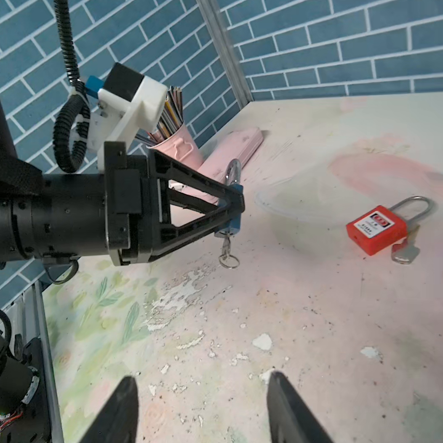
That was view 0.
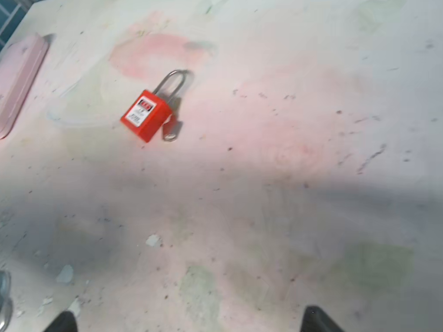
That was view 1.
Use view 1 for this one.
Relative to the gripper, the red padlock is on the left.
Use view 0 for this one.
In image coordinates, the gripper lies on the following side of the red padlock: left.
